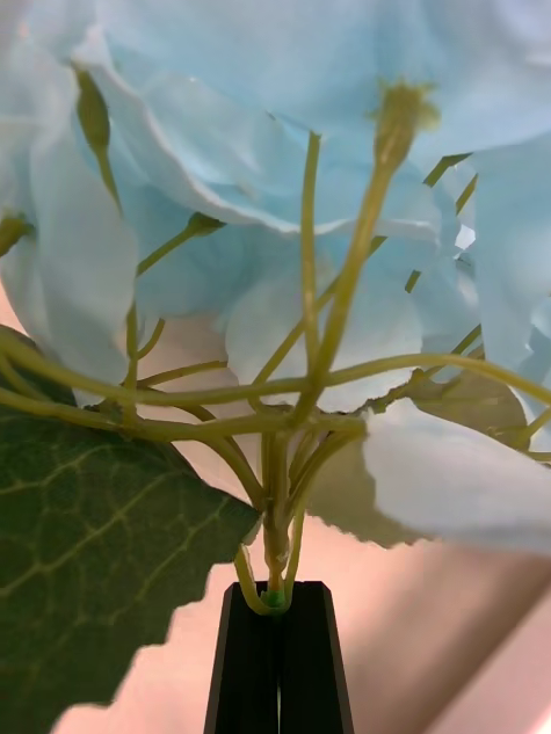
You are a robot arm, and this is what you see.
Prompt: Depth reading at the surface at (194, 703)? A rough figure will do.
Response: about 14 cm

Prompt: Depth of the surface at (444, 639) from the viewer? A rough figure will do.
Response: about 15 cm

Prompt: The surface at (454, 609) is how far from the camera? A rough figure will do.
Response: about 15 cm

